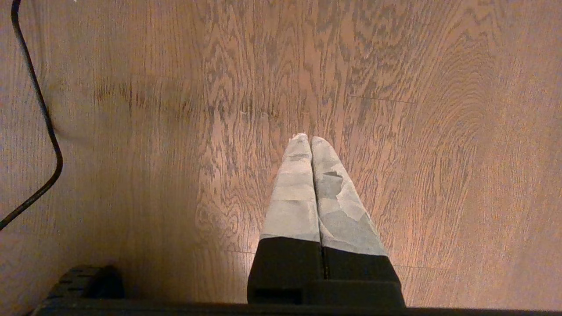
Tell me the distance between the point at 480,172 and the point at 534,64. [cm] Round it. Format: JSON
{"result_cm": 21}

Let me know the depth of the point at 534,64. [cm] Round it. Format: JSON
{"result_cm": 49}

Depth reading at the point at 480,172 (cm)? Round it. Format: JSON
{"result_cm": 53}

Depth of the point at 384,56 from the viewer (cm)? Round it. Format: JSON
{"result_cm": 48}

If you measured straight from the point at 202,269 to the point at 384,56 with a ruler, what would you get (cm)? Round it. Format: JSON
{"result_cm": 52}

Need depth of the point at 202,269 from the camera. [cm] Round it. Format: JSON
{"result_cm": 55}

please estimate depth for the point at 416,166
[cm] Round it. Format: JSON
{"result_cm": 52}

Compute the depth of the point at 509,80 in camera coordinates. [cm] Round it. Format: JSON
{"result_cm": 50}

